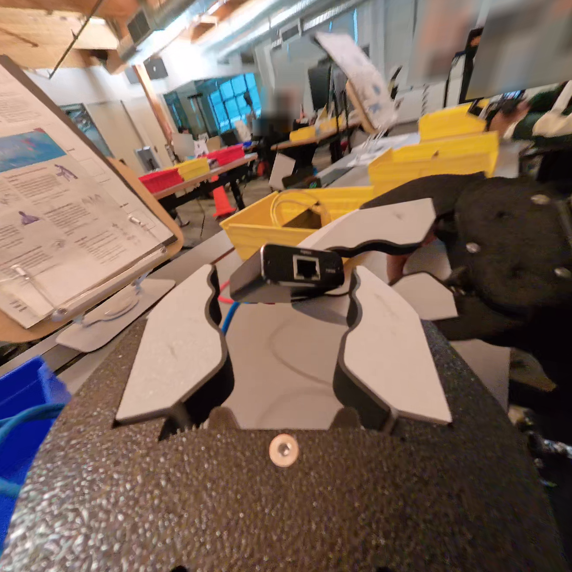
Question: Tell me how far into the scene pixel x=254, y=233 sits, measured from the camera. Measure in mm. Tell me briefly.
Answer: Along the camera's viewing axis, pixel x=254, y=233 is 501 millimetres out.

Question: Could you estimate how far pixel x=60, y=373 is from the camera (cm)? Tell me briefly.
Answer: Pixel x=60, y=373 sits 42.0 centimetres from the camera.

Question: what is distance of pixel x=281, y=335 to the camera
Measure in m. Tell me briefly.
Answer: Looking through the camera, pixel x=281, y=335 is about 0.365 metres away.

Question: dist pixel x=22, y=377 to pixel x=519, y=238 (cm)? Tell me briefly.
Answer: A straight line from pixel x=22, y=377 to pixel x=519, y=238 would be 48.7 centimetres long.

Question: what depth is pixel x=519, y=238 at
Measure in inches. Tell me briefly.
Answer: Pixel x=519, y=238 lies at roughly 5.0 inches from the camera.

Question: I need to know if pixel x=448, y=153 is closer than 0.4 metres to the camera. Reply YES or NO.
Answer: NO.

